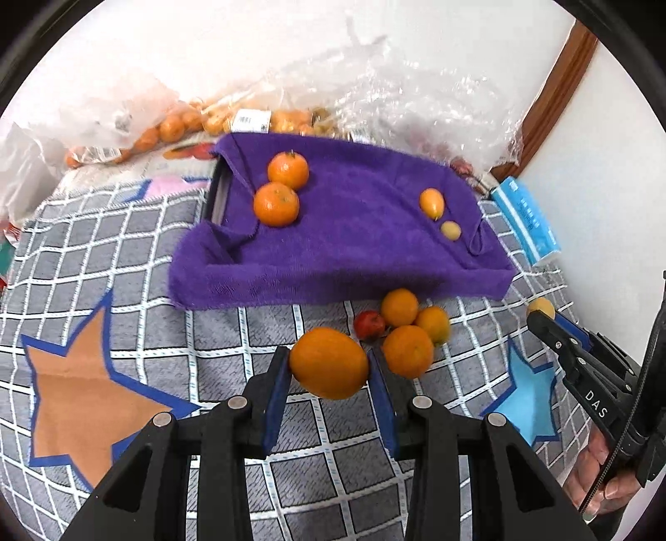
The 3D distance between the small red fruit seen at [370, 325] and the checked cloth seen at [124, 258] comes to twenty-two centimetres.
